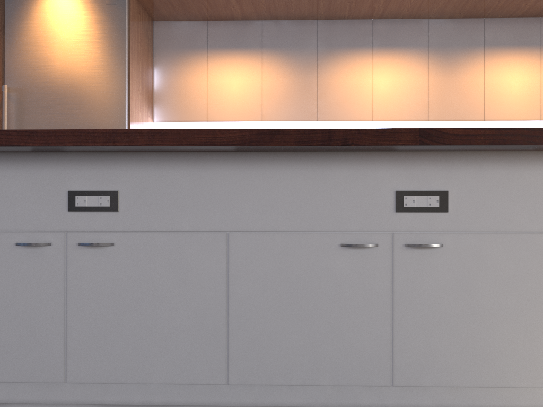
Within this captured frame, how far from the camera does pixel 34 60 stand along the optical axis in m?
3.58

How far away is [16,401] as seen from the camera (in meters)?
1.50

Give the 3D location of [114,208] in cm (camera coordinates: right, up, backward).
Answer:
(-56, 2, -149)

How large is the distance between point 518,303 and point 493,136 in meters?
0.53

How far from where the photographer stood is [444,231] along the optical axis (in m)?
1.46

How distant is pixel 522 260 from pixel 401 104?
2888 mm

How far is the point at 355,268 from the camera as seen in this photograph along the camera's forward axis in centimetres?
147

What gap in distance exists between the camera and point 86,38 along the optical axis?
3.57 metres

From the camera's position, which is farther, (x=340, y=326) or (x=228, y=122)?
(x=228, y=122)

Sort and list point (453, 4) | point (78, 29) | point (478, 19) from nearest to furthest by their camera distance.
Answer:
point (78, 29)
point (453, 4)
point (478, 19)

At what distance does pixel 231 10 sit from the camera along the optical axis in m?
3.96

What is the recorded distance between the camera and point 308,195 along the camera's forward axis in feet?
4.84

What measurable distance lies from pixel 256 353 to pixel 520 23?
13.0 ft

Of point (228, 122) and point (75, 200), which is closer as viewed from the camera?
point (75, 200)

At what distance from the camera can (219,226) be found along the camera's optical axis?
4.86 feet

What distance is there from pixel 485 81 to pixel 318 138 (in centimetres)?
331

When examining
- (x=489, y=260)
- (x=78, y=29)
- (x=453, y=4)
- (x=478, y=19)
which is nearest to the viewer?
(x=489, y=260)

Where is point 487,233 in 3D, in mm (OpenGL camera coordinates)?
(610, -63, -1460)

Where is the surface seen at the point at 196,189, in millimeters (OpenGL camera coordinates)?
(-300, 77, -1484)

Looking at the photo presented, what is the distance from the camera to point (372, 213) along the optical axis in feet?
4.82

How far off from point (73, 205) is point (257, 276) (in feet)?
2.06

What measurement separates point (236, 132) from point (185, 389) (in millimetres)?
820

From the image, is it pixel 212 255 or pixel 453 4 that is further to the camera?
pixel 453 4
